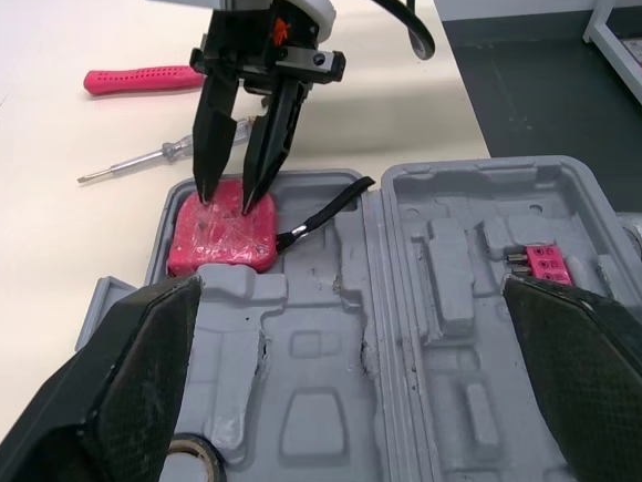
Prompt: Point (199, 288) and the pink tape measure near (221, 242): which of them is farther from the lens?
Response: The pink tape measure near (221, 242).

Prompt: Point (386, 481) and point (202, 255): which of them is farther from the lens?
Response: Point (202, 255).

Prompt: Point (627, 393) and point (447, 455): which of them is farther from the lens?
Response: Point (447, 455).

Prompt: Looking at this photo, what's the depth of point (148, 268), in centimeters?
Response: Approx. 23.7 cm.

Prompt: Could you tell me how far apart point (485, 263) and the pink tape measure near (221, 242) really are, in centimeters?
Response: Approx. 14.2 cm.

